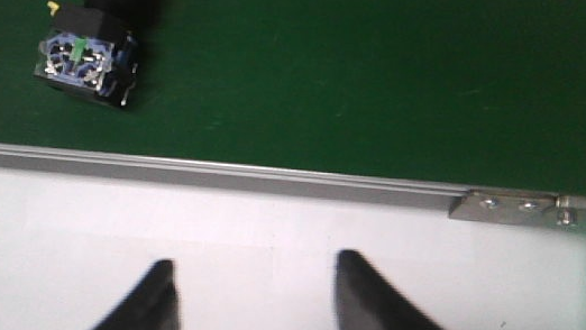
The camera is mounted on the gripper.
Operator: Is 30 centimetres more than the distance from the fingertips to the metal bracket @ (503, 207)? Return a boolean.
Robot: True
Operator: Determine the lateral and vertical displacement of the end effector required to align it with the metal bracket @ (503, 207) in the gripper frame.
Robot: 11.0 centimetres to the right and 4.3 centimetres down
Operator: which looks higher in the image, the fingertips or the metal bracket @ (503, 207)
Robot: The metal bracket @ (503, 207)
